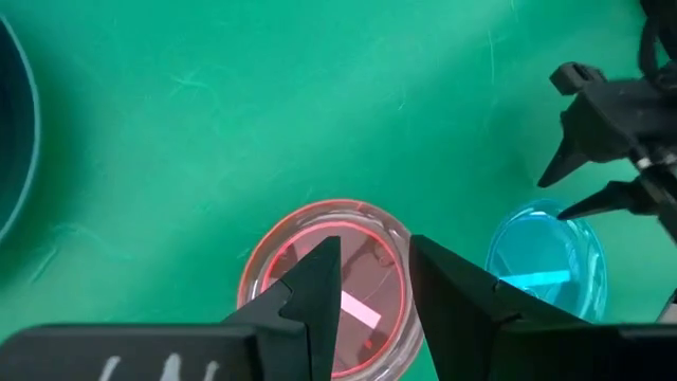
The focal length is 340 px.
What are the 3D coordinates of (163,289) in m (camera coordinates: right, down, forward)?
(-0.124, 0.066, 0.236)

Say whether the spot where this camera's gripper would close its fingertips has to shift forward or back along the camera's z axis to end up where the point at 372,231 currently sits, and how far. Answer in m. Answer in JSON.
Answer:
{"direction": "forward", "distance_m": 0.178}

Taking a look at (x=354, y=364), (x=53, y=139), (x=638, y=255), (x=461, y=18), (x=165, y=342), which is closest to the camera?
(x=165, y=342)

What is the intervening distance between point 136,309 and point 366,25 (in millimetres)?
289

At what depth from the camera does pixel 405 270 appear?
293 millimetres

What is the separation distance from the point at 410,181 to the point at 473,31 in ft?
0.564

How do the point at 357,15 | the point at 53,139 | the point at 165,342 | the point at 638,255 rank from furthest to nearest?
the point at 638,255
the point at 357,15
the point at 53,139
the point at 165,342

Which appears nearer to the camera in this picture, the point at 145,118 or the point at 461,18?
the point at 145,118

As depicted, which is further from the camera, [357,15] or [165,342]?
[357,15]

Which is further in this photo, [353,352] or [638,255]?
[638,255]

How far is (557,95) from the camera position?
374 mm

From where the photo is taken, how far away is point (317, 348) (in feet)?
0.224

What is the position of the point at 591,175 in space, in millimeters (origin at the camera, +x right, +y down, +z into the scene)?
(282, -22, 382)

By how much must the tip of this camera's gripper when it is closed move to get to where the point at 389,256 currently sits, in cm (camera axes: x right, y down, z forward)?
(3.1, 3.3, 18.1)

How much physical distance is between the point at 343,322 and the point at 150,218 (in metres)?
0.163

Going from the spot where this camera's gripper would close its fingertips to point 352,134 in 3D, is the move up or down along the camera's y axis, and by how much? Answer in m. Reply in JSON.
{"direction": "up", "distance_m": 0.070}

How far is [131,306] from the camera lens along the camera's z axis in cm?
22.9

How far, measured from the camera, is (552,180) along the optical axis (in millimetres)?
330

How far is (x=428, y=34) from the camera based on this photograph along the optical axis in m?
0.325

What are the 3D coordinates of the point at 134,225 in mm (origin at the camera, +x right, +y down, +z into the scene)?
(-142, 21, 234)

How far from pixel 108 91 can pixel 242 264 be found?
0.152 m

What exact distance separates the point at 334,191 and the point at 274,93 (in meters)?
0.092

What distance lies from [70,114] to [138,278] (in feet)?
0.389

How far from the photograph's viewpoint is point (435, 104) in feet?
1.054

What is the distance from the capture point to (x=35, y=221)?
0.708 ft

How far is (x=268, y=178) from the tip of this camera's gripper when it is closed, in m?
0.173

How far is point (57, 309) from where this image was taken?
0.708ft
